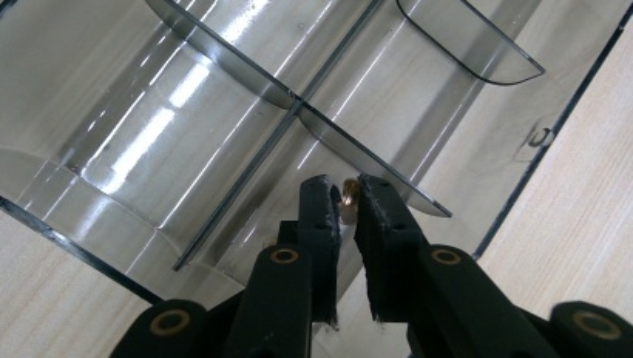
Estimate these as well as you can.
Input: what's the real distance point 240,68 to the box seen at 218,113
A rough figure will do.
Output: 2 centimeters
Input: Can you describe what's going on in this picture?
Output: A black two-fingered gripper reaches in from the bottom of the view, over a see-through container with dividers. The container sits on a pale wood-grain surface, and bright light reflects off its glossy plastic.
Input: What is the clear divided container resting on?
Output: It is resting on a light surface with a wood-grain look.
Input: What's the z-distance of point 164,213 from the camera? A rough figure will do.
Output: 12 centimeters
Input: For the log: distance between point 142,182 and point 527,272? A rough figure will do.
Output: 16 centimeters
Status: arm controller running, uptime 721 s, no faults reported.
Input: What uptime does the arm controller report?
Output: 721 s
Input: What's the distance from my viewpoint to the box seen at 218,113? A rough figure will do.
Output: 12 centimeters
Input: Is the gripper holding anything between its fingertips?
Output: Yes, a small shiny copper-colored object.
